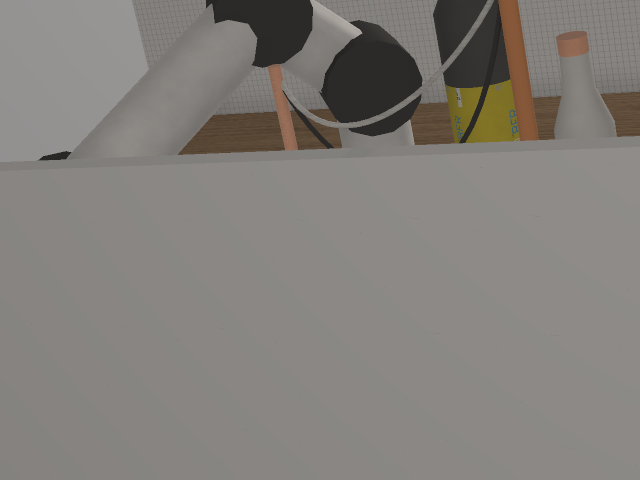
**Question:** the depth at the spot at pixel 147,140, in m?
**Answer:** 1.59

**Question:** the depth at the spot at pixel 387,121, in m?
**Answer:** 1.71

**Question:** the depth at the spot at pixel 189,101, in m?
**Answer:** 1.61

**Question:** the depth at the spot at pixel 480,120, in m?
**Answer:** 1.69

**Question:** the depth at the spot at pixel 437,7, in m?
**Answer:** 1.68

